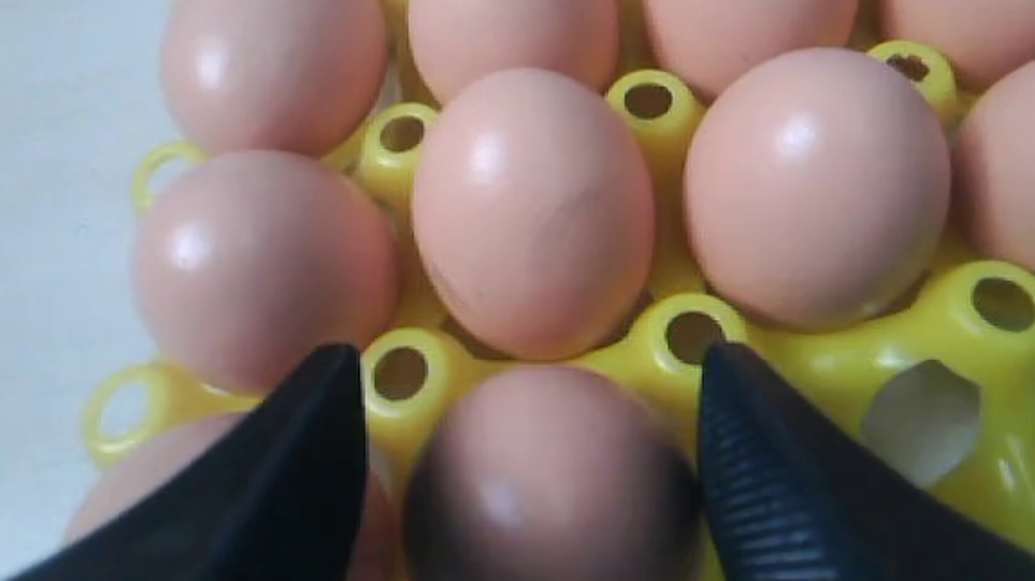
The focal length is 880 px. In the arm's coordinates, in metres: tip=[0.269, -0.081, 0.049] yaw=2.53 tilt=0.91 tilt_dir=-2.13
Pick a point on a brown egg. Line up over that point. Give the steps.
Brown egg: at (531, 202)
Where the gripper would land: (531, 411)
Error right in the picture ≈ 0.000 m
Error up in the picture ≈ 0.033 m
Picture right, in the arm's axes = (cos(yaw), sin(yaw)) = (cos(2.53), sin(2.53)) = (-0.819, 0.574)
Picture up, in the arm's axes = (-sin(yaw), cos(yaw)) = (-0.574, -0.819)
Move = error right · picture right + error up · picture up = 0.000 · (-0.819, 0.574) + 0.033 · (-0.574, -0.819) = (-0.019, -0.027) m
Target = tip + move = (0.269, -0.081) + (-0.019, -0.027) = (0.250, -0.108) m
Length of the move = √((-0.019)² + (-0.027)²) = 0.033 m
Already lined up (within 0.02 m)? 0.033 ≥ 0.02, so no
